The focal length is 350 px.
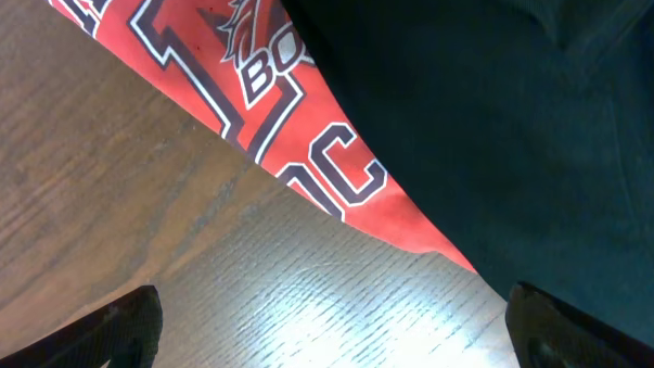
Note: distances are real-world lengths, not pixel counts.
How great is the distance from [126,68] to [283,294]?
0.540 ft

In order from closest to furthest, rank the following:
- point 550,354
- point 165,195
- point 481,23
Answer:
point 550,354, point 481,23, point 165,195

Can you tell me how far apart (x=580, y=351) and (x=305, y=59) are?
18.0cm

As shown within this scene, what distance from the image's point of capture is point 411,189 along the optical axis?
20.6 cm

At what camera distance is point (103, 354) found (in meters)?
0.074

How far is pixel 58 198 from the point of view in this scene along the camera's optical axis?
0.699 feet

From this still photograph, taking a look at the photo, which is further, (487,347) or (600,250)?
(487,347)

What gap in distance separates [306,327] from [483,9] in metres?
0.217

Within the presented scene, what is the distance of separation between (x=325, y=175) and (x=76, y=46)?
161 millimetres

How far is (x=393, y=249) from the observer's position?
0.222m

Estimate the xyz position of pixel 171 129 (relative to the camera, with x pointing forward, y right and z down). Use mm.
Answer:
(209, -92, -32)

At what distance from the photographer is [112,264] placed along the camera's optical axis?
0.219 meters

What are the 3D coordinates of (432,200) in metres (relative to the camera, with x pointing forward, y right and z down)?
(0.207, 0.062, 0.010)

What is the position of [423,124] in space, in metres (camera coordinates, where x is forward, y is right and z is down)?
(0.201, 0.055, -0.034)

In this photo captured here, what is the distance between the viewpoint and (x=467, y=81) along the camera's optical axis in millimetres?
198

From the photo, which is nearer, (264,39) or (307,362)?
(264,39)

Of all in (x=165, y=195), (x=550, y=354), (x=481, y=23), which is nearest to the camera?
(x=550, y=354)

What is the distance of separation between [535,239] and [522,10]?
0.132m

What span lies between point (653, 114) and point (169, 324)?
1.038 feet

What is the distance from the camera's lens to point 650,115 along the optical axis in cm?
19.7

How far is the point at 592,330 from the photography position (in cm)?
7.0

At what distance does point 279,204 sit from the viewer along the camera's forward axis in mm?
216

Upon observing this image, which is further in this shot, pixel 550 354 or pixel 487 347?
pixel 487 347
